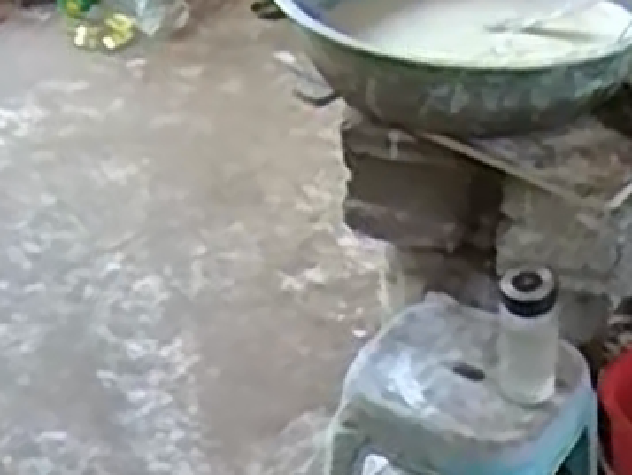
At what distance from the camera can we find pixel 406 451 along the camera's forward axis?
5.309ft

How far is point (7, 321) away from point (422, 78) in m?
1.130

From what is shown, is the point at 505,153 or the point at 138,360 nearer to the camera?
the point at 505,153

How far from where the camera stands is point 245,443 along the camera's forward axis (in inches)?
84.23

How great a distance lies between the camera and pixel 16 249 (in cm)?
260.1

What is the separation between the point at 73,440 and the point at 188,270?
52.6cm

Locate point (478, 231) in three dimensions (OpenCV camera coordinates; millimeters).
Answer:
(239, -9, 1837)

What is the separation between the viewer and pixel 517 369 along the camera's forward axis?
164.3 centimetres

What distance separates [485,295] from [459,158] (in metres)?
0.206

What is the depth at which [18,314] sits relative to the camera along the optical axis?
7.899ft

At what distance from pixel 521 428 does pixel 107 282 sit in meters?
1.131

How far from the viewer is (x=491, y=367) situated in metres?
1.659

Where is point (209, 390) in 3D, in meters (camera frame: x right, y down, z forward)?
(-0.186, 0.269, 2.207)

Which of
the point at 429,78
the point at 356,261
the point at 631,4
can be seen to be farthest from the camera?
the point at 356,261

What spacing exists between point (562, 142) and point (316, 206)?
99.7 centimetres

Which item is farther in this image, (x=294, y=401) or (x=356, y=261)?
(x=356, y=261)

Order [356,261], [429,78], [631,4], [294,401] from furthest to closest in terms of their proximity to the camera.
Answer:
[356,261] → [294,401] → [631,4] → [429,78]

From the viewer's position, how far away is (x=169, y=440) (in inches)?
80.69

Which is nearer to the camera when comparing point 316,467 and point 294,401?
point 316,467

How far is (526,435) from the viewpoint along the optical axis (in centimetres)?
157.7

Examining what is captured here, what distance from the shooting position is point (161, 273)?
2.506 m

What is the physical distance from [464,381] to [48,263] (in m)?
1.165

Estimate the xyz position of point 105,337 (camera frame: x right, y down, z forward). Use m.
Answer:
(-0.386, 0.184, 2.319)
